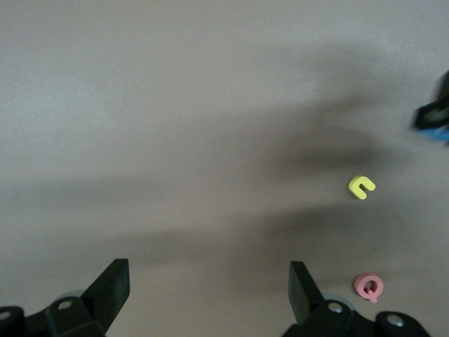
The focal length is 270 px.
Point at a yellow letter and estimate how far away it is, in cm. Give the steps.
Position in the image: (358, 186)
Endpoints: (353, 193), (368, 179)
Apparent span = sqrt((368 - 353)**2 + (193 - 179)**2) = 21 px
Physical span ~ 2.4 cm
Depth = focal length * physical span / apparent span = 270 * 2.4 / 21 = 30.9 cm
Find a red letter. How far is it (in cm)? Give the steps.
Position in the image: (370, 286)
Endpoints: (356, 278), (381, 293)
Apparent span = sqrt((381 - 356)**2 + (293 - 278)**2) = 29 px
Physical span ~ 3.6 cm
Depth = focal length * physical span / apparent span = 270 * 3.6 / 29 = 33.5 cm
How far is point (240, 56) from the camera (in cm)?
29.5
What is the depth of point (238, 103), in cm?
30.3
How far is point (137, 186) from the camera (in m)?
0.313
